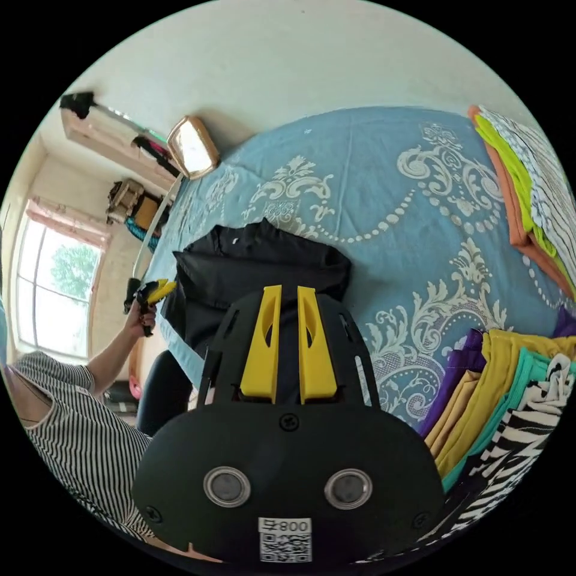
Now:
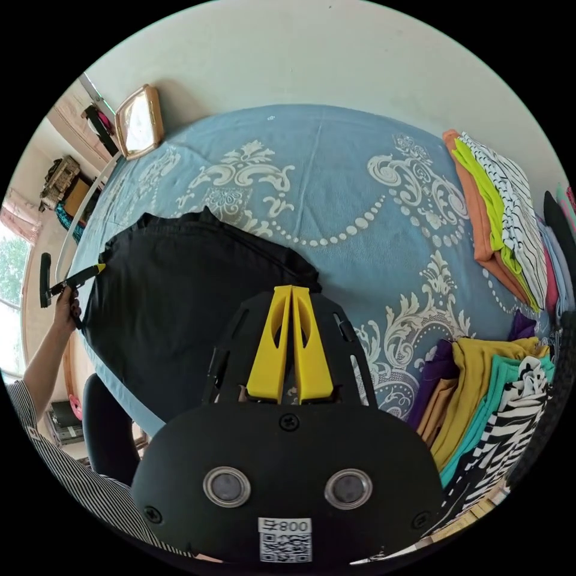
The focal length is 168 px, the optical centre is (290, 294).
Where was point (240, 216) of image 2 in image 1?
[293, 223]
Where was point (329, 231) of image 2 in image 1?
[363, 228]
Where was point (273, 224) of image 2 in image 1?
[318, 227]
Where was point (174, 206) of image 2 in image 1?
[240, 218]
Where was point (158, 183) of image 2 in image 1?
[224, 199]
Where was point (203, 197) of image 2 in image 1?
[262, 209]
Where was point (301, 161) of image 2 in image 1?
[338, 168]
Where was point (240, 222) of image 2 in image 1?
[292, 228]
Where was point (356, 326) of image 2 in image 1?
[385, 310]
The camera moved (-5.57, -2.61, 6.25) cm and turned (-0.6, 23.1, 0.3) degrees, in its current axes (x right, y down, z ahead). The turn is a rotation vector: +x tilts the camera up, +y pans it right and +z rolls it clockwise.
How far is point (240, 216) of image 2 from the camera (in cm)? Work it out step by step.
In image 1: (293, 223)
Lens distortion: too large to triangulate
Depth ≈ 33.4 cm
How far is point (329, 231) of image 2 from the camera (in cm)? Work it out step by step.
In image 1: (363, 228)
Lens distortion: too large to triangulate
Depth ≈ 29.5 cm
